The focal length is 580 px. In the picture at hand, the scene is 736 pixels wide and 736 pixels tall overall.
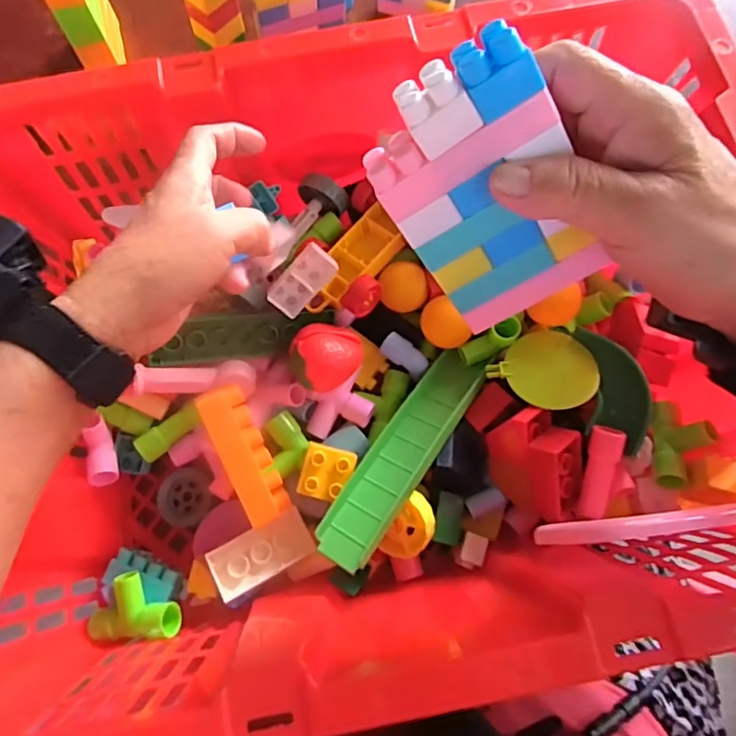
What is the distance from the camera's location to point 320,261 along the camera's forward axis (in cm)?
38.0

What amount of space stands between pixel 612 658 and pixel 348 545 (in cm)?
14.9

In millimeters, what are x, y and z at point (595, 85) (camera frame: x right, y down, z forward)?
(81, -102, 202)

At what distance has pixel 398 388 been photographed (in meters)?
0.412

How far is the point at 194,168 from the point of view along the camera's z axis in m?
0.279

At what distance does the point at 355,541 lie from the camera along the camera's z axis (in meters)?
0.350

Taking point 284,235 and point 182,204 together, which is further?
point 284,235

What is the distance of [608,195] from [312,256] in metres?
0.221

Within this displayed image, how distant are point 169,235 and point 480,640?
0.298 metres

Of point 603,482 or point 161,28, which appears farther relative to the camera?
point 161,28

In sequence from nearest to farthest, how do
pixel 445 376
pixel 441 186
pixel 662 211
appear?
pixel 662 211 → pixel 441 186 → pixel 445 376

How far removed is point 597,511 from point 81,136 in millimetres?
400

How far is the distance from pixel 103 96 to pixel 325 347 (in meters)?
0.203

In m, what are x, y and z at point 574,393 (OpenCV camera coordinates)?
(0.129, 0.014, 0.373)

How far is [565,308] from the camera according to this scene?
0.380 metres

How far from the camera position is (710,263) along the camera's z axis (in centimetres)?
19.5

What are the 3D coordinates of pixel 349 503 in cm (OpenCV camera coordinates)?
(-1.3, 8.2, 36.7)

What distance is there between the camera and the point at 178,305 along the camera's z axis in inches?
10.16

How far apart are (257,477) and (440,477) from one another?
0.120 metres

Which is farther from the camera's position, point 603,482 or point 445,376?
point 445,376

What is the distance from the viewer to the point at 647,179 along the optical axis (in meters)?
0.194

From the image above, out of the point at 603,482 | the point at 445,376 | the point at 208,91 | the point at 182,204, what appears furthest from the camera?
the point at 445,376

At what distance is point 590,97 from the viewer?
0.205 metres
